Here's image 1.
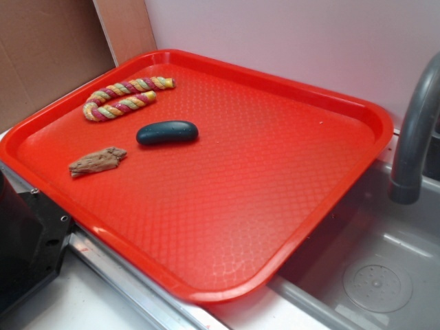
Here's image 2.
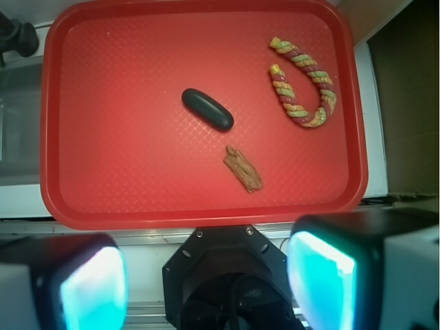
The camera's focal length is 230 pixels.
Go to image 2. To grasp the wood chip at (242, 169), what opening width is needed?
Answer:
I'd estimate 2.3 centimetres.
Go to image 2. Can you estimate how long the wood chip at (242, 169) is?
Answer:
I'd put the wood chip at (242, 169) at 6.4 centimetres.
